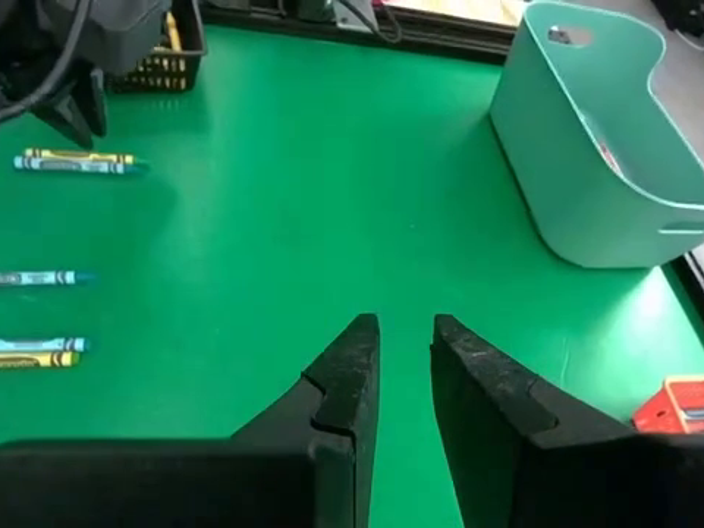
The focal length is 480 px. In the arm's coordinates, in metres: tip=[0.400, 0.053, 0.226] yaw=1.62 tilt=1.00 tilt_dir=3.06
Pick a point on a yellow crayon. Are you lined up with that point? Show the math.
Yellow crayon: pixel (8, 360)
Where the gripper would land if it went straight down: (308, 508)
Offset right in the image ≈ -0.191 m
Offset up in the image ≈ 0.070 m
Image right, in the arm's axes = (cos(yaw), sin(yaw)) = (cos(1.62), sin(1.62)) = (-0.049, 0.999)
Image up, in the arm's axes = (-sin(yaw), cos(yaw)) = (-0.999, -0.049)
Move = offset right * image right + offset up * image up = -0.191 * (-0.049, 0.999) + 0.070 * (-0.999, -0.049) = (-0.061, -0.194) m
New position = tip + move = (0.400, 0.053) + (-0.061, -0.194) = (0.339, -0.141) m
Distance to move = sqrt((-0.061)^2 + (-0.194)^2) = 0.203 m
Lined up (within 0.02 m)? 0.203 >= 0.02, so no
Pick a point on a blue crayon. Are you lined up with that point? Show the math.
Blue crayon: pixel (24, 162)
Where the gripper would land if it went straight down: (308, 508)
Offset right in the image ≈ -0.241 m
Offset up in the image ≈ 0.229 m
Image right, in the arm's axes = (cos(yaw), sin(yaw)) = (cos(1.62), sin(1.62)) = (-0.049, 0.999)
Image up, in the arm's axes = (-sin(yaw), cos(yaw)) = (-0.999, -0.049)
Move = offset right * image right + offset up * image up = -0.241 * (-0.049, 0.999) + 0.229 * (-0.999, -0.049) = (-0.217, -0.252) m
New position = tip + move = (0.400, 0.053) + (-0.217, -0.252) = (0.183, -0.199) m
Distance to move = sqrt((-0.217)^2 + (-0.252)^2) = 0.333 m
Lined up (within 0.02 m)? 0.333 >= 0.02, so no
